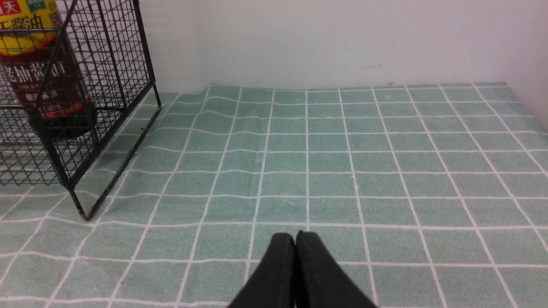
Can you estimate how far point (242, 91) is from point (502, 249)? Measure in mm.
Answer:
391 mm.
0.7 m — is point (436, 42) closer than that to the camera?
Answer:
Yep.
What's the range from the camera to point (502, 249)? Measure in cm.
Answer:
31 cm.
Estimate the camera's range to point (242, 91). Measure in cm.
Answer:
57 cm.
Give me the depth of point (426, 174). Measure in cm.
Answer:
39 cm.
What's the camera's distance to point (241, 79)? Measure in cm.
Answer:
58 cm.
